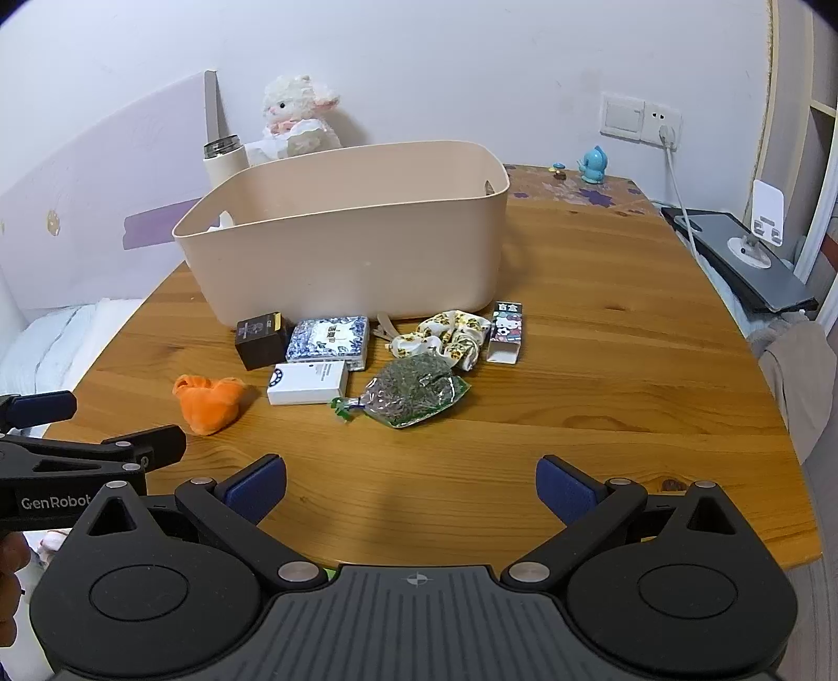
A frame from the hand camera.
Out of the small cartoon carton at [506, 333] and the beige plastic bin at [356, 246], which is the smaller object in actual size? small cartoon carton
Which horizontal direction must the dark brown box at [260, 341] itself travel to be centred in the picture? right
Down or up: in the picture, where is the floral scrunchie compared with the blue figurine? down
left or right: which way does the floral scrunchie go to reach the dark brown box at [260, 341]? left
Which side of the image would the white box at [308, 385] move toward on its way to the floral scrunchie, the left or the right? right
